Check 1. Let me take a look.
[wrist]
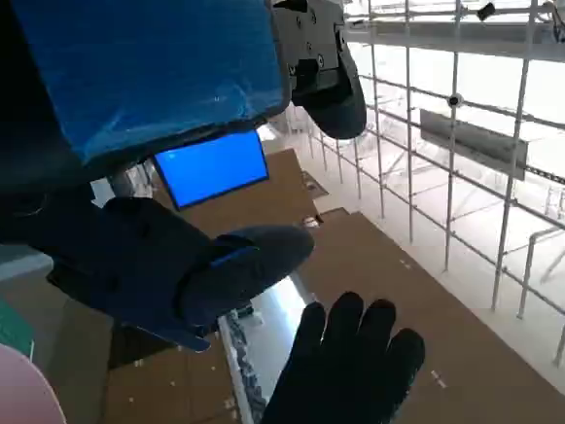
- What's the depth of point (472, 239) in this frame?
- It's roughly 3.30 m from the lens.
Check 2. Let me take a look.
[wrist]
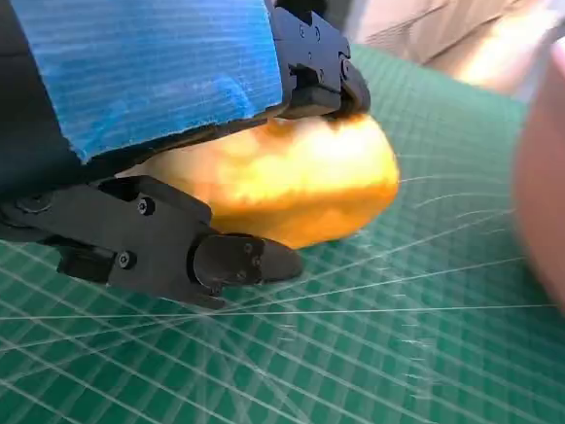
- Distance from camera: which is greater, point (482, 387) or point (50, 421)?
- Point (482, 387) is more distant.
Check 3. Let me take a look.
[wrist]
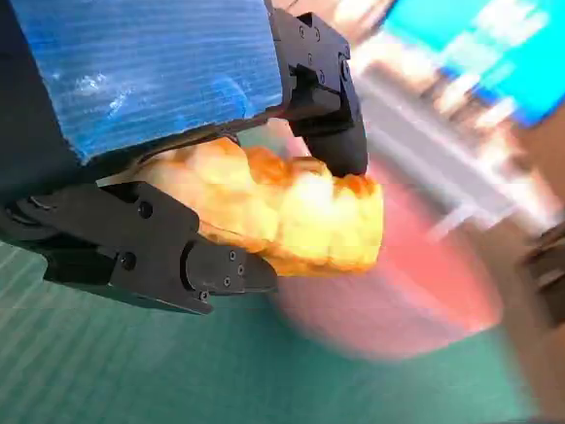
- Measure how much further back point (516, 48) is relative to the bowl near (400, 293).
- That's about 0.96 m.
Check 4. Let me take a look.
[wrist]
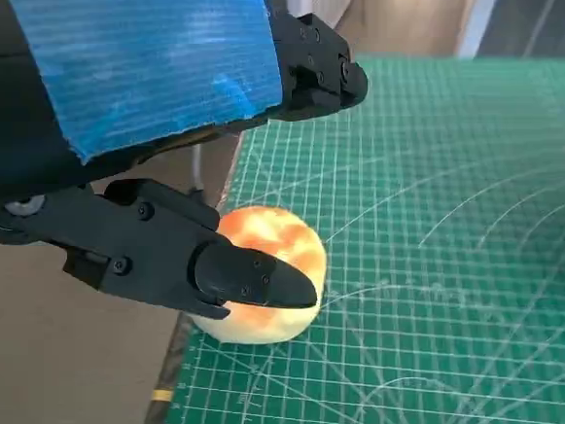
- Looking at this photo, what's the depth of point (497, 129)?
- About 0.32 m.
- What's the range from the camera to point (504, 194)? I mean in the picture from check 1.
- That's 2.97 m.
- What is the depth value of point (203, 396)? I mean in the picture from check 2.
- Estimated at 0.13 m.
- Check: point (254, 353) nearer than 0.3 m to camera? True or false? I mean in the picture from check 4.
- true
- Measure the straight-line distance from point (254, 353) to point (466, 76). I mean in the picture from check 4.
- Just about 0.33 m.
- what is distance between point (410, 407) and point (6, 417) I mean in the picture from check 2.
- Around 0.13 m, point to point.
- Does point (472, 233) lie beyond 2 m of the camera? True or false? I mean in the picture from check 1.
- true
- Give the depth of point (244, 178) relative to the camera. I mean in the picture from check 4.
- Depth: 0.29 m.
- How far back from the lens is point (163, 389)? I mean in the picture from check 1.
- 2.67 m from the camera.
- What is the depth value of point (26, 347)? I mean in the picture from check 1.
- Around 0.55 m.
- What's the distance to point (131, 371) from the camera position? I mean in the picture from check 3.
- 0.20 m.
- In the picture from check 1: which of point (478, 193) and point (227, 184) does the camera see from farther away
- It would be point (478, 193).
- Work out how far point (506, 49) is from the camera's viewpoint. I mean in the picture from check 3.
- Around 1.16 m.
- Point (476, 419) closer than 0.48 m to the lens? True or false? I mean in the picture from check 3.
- true
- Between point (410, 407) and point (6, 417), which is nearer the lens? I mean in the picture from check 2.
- Looks like point (6, 417).
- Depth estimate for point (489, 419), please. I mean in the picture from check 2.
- That's 0.14 m.
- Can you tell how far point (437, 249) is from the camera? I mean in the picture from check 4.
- Close to 0.25 m.
